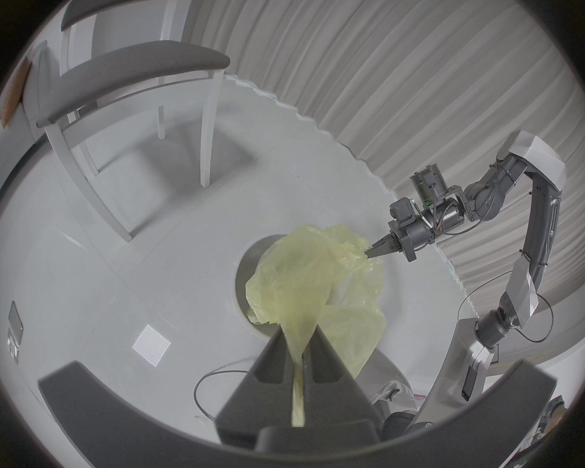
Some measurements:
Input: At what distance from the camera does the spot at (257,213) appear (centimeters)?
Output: 61.8 cm
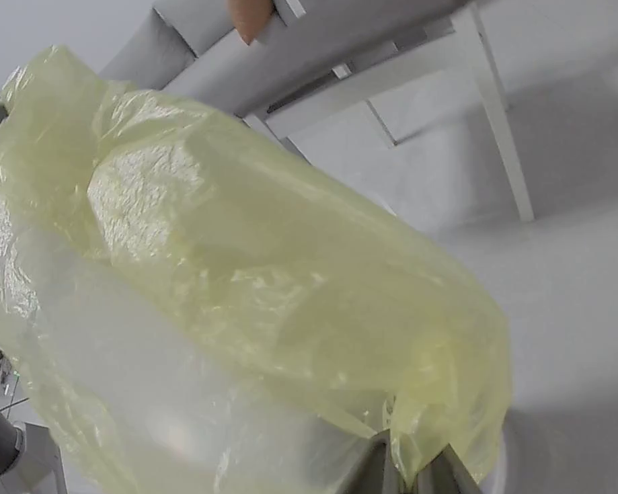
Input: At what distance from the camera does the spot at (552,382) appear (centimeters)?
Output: 40.0 cm
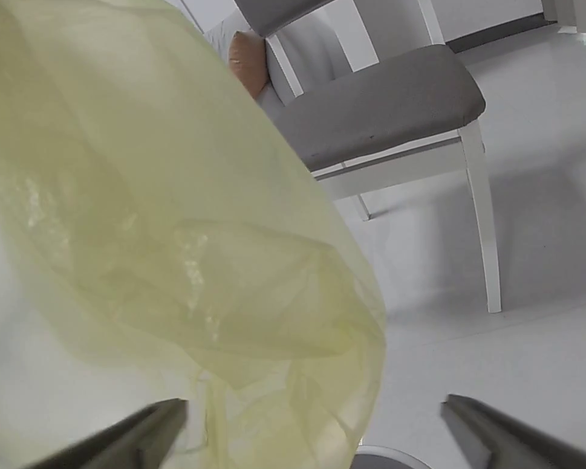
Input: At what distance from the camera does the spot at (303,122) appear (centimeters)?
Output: 51.0 cm
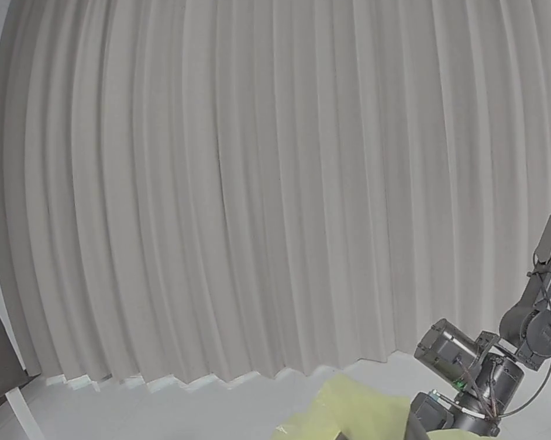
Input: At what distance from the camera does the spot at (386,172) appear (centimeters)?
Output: 129.2 cm
